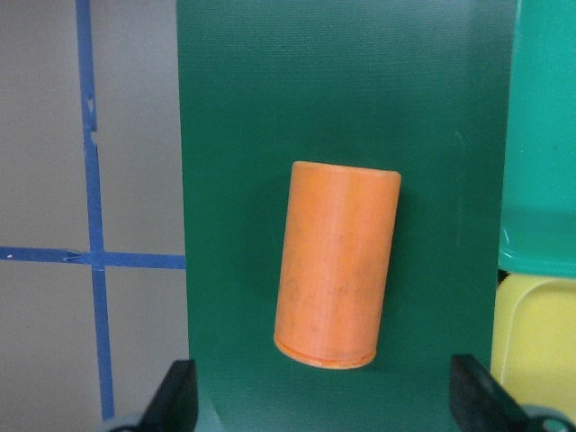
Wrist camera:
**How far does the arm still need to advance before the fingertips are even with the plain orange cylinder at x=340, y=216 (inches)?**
0.4 in

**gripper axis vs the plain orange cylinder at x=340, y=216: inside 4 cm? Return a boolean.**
false

